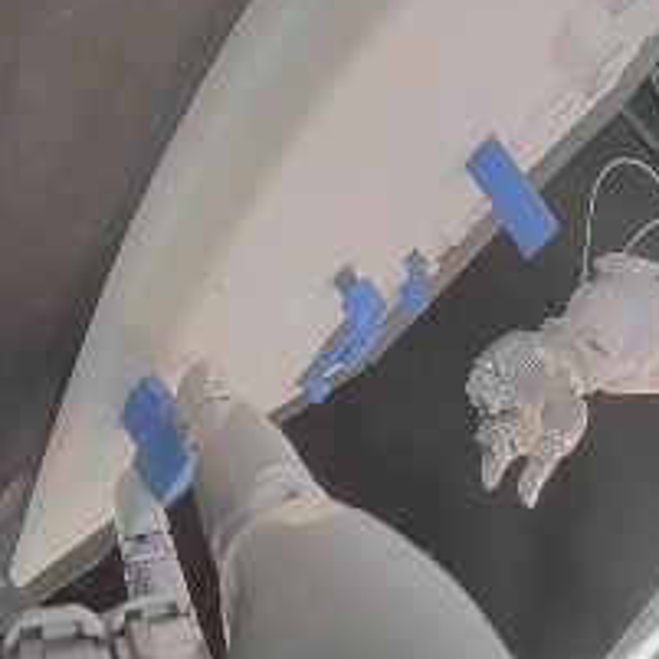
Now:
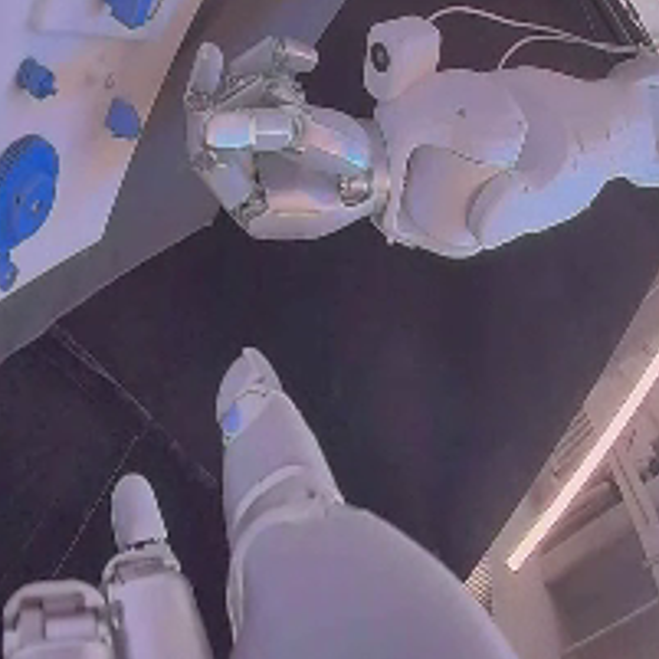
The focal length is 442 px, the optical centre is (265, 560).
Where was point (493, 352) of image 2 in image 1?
[585, 532]
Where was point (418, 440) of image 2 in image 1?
[506, 602]
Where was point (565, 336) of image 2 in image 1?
[650, 527]
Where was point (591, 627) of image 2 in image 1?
out of view
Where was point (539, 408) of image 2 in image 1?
[618, 591]
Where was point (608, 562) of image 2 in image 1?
out of view
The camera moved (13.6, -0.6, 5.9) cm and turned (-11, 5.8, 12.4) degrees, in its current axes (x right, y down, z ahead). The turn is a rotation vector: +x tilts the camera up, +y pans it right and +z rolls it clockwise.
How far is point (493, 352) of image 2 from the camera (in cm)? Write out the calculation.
Match in image 1: (585, 532)
Lens distortion: too large to triangulate
Estimated depth ≈ 104.3 cm
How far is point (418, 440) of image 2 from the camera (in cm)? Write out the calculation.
Match in image 1: (506, 602)
Lens distortion: too large to triangulate
Estimated depth ≈ 114.7 cm
